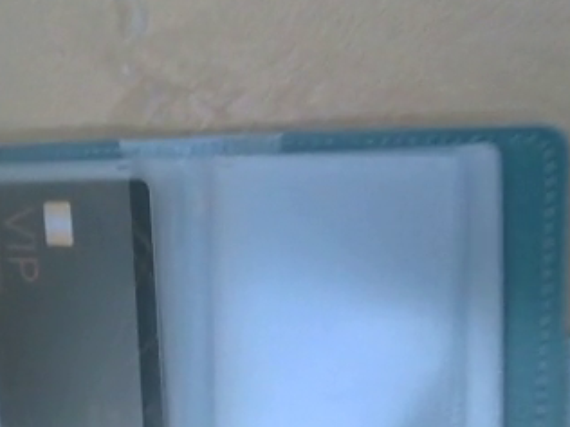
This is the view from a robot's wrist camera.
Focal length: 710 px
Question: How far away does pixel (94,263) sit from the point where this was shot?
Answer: ~17.6 cm

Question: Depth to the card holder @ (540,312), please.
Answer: ~14.3 cm

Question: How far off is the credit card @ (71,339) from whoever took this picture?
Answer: ~18.4 cm

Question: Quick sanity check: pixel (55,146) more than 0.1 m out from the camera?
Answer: Yes

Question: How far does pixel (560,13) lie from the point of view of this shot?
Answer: ~14.0 cm

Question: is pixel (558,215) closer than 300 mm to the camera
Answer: Yes

